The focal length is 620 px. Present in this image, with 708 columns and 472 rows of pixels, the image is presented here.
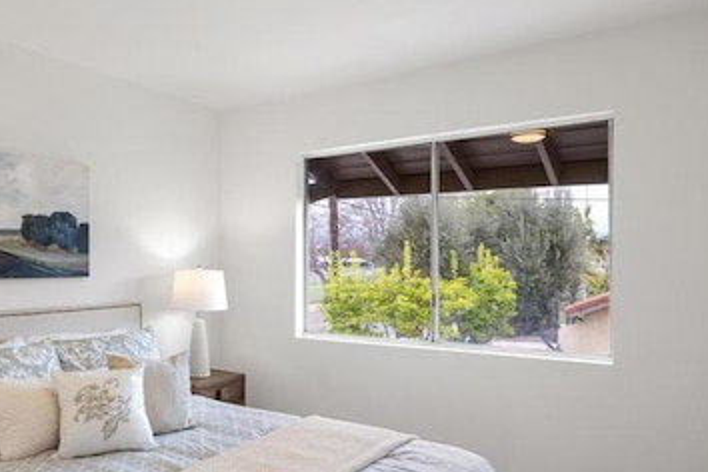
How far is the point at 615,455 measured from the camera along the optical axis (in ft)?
10.6

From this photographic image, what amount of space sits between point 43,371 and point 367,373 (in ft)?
6.51

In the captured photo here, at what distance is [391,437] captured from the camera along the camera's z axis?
8.17 feet

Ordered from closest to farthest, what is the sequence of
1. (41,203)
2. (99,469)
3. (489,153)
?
1. (99,469)
2. (41,203)
3. (489,153)

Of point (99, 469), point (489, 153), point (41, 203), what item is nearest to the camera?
point (99, 469)

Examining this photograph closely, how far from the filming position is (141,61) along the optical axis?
11.3ft

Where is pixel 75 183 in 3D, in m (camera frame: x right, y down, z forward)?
(-1.56, -0.30, 3.35)

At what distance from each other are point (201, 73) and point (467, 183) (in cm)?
168

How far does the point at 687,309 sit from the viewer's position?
10.3 feet

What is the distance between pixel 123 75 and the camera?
12.0 ft

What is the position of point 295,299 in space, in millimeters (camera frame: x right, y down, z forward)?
(-410, 431, 4197)

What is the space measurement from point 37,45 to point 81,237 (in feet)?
3.32

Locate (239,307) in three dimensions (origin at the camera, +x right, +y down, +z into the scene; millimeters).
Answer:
(-834, 512, 4394)

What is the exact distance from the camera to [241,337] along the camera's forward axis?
4.38 m

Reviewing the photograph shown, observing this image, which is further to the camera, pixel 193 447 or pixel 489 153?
pixel 489 153

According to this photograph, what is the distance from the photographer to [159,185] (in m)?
3.97

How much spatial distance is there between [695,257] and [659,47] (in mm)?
985

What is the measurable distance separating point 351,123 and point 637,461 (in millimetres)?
2442

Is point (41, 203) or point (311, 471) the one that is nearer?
point (311, 471)

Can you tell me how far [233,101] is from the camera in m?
4.32

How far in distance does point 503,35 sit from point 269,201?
1.78 metres

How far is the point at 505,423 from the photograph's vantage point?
3502 millimetres

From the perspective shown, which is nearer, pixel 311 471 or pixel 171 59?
pixel 311 471
